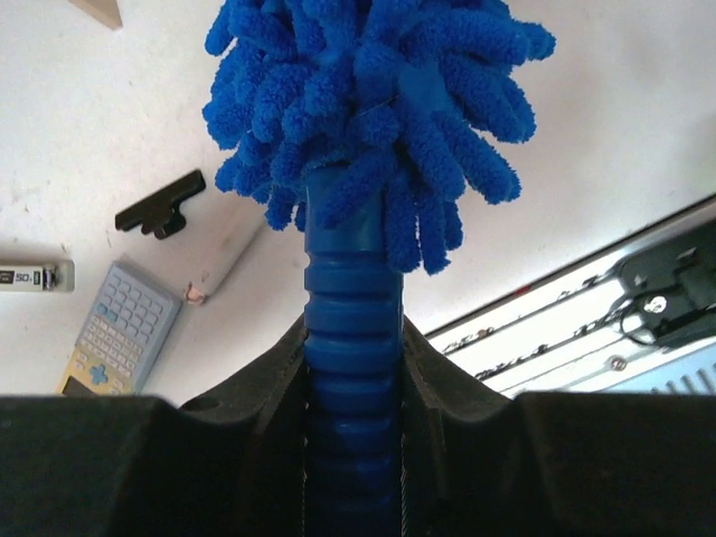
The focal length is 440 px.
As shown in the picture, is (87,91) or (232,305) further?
(87,91)

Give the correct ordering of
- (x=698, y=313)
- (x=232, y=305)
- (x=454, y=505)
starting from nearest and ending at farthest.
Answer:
(x=454, y=505), (x=698, y=313), (x=232, y=305)

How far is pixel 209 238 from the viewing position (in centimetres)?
40.5

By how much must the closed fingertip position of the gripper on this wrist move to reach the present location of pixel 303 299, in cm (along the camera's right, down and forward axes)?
(-4.6, 0.9, 23.5)

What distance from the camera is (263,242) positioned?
392mm

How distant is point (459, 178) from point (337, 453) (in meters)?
0.071

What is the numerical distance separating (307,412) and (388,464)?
24 mm

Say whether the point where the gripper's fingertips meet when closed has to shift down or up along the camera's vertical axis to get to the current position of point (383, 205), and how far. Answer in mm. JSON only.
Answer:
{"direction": "up", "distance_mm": 33}

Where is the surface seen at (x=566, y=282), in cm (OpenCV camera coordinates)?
(15.9, 1.1, 33.4)

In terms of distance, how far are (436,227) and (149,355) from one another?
37.6cm

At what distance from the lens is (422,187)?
0.106 meters

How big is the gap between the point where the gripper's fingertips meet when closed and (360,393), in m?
0.046

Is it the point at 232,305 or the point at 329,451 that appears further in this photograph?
the point at 232,305

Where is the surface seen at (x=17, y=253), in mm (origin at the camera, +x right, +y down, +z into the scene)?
(-360, -15, 460)

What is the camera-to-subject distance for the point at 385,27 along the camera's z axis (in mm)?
94

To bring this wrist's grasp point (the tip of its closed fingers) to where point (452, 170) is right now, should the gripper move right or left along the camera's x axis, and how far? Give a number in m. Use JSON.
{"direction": "right", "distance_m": 0.023}

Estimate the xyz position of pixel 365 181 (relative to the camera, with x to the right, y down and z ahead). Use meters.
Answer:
(0.002, -0.020, 0.100)

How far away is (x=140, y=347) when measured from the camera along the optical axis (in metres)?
0.406

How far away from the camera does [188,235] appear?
0.411 m

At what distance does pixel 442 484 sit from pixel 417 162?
0.066 m

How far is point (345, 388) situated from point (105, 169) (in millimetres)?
429

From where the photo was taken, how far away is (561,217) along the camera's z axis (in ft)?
1.097

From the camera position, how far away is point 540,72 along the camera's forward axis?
1.102 ft

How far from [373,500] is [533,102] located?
324 mm

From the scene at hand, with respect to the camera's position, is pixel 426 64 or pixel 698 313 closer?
pixel 426 64

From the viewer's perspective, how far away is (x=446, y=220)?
4.45 inches

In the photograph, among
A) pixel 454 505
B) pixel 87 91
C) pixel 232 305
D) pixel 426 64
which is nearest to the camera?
pixel 454 505
